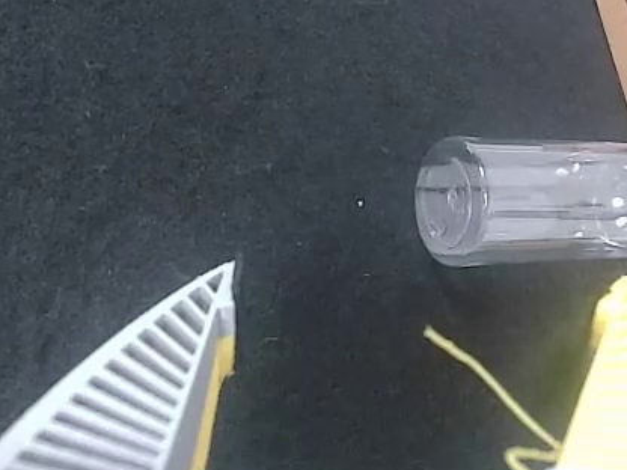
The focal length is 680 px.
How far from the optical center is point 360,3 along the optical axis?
279mm

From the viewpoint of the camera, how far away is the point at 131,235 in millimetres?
215

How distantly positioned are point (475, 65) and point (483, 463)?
159 mm

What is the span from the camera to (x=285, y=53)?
10.14 inches

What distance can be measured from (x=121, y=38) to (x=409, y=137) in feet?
0.37

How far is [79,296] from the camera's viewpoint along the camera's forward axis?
0.20m

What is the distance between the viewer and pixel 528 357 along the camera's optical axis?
23.8 cm

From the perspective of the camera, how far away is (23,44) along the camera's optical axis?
0.751 ft

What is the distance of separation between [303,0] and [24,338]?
16.3 cm

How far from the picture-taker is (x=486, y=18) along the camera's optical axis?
298 mm

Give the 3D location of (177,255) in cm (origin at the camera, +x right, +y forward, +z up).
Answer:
(-4.3, 21.6, -0.6)

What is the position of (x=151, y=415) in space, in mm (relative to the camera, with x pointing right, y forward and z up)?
(-23, 98, -25)

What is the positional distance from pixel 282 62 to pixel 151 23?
5.0cm

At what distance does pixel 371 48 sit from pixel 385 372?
0.13 m

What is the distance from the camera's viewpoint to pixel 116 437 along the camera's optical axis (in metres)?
0.09

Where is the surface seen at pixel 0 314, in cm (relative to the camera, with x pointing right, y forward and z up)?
(-8.7, 19.5, -2.2)

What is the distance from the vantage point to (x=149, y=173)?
0.22 metres

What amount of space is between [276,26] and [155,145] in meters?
0.07
